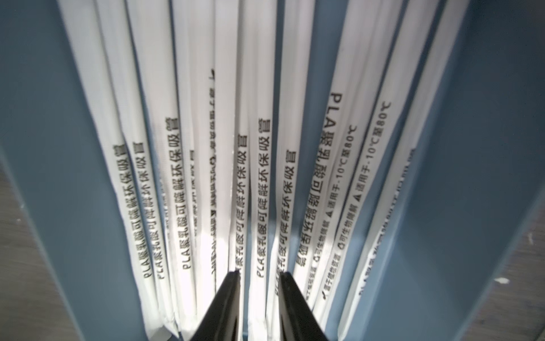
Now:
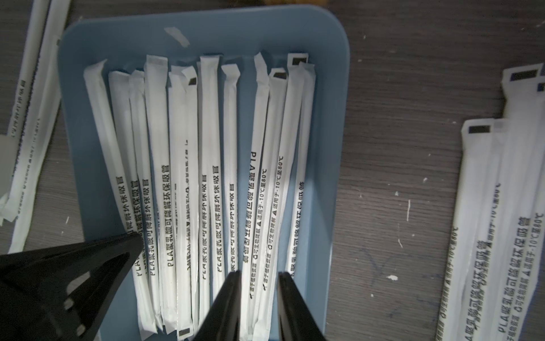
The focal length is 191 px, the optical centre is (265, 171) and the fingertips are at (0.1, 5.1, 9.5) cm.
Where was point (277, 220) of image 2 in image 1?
[360, 209]
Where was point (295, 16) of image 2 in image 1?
out of view
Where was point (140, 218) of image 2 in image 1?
[135, 204]
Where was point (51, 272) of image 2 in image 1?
out of view
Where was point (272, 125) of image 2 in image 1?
[381, 41]
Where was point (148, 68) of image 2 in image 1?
out of view
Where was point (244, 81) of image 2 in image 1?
out of view
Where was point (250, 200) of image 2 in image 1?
[320, 178]
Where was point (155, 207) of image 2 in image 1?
[158, 187]
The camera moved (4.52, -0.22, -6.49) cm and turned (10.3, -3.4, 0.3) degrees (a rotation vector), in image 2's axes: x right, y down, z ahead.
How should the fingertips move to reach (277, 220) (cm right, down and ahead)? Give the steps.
In image 1: (360, 209)
Lens distortion: small
Corrected for the turn = (360, 209) rotated by (-10.3, 3.4, -0.3) degrees = (381, 248)
Parallax in x = 381 − 277 = 104 px
Pixels from centre = 381 − 265 = 116 px
Depth = (focal length × move right − pixels from centre × move ahead) ÷ parallax = (191 × 4.52 − 116 × (-6.49)) ÷ 104 = (863.32 − (-752.84)) ÷ 104 = 1616.16 ÷ 104 = 15.5 cm
Right of the camera ≈ 1.0 cm
Down from the camera ≈ 3.8 cm
Offset = (right, down, depth) − fingertips = (1.0, 3.8, 15.5) − (0.1, 5.1, 9.5) = (0.9, -1.3, 6.0) cm
Would the fingertips close on that exact spot? no
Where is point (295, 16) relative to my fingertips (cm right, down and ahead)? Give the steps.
In image 1: out of view, so can't triangulate
Estimated depth ≈ 10.3 cm
Right of the camera ≈ 1.6 cm
Down from the camera ≈ -7.8 cm
Offset = (right, down, depth) − fingertips = (1.6, -7.8, 10.3) − (0.1, 5.1, 9.5) = (1.5, -12.9, 0.8) cm
Would the fingertips close on that exact spot? no
